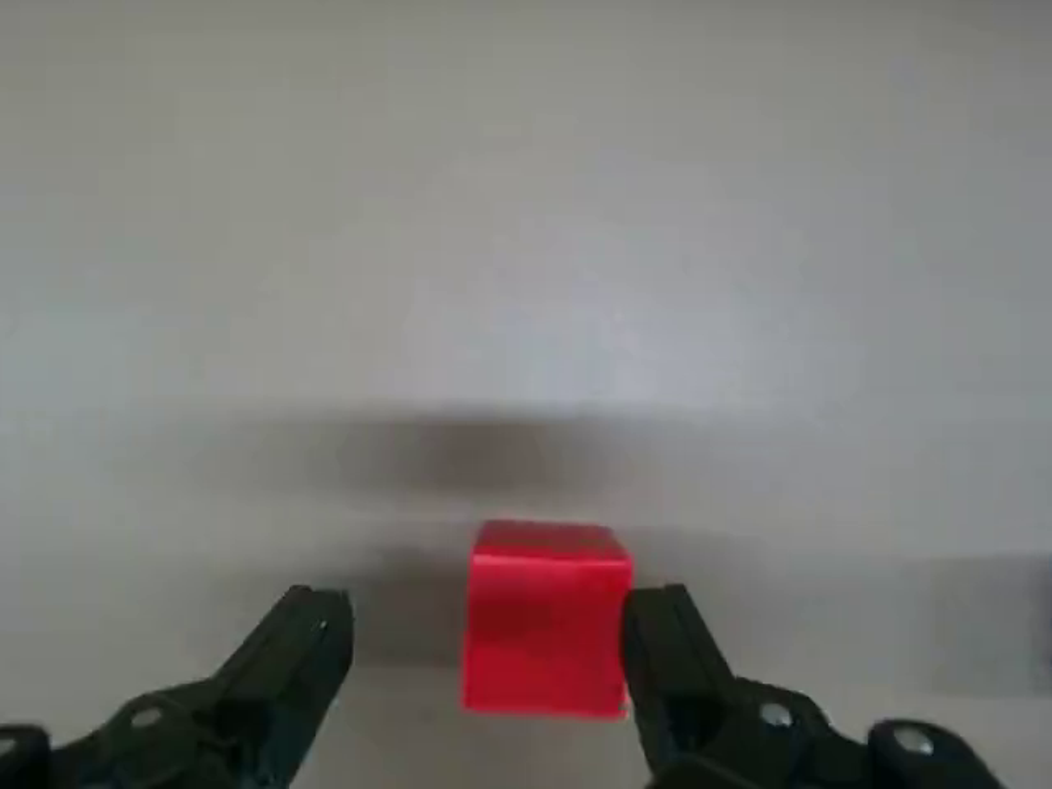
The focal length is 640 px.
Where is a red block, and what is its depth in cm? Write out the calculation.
Position in the image: (549, 584)
Endpoints: (542, 712), (552, 525)
Size in pixels = sqrt((552 - 542)^2 + (712 - 525)^2) = 187 px
True size ≈ 6.0 cm
Depth = focal length * true size / size in pixels = 640 * 6.0 / 187 = 20.5 cm
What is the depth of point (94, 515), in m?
0.235
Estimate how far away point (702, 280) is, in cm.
23.6
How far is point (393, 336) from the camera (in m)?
0.236
